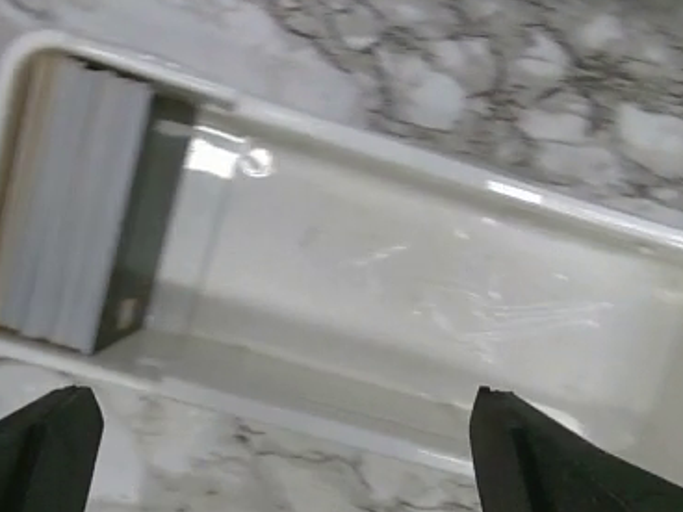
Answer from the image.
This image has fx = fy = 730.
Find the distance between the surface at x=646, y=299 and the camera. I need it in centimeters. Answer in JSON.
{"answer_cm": 29.9}

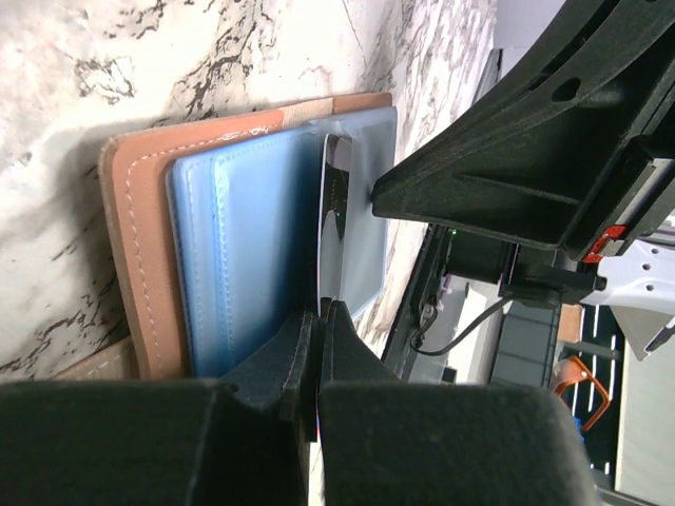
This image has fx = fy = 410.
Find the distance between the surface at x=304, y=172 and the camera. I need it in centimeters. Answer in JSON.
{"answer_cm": 12.5}

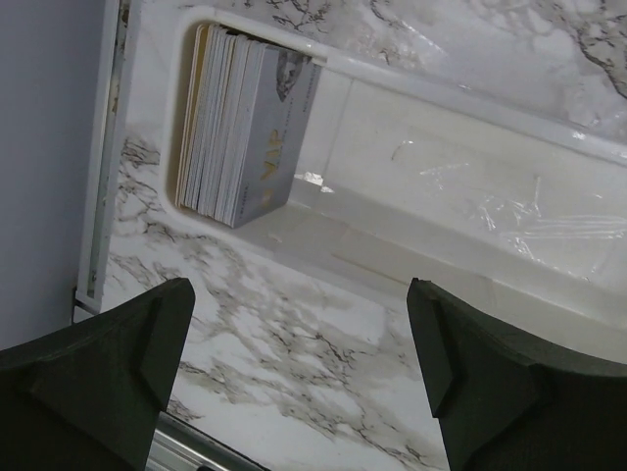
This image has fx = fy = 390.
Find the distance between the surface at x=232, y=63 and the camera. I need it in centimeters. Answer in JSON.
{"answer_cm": 16.1}

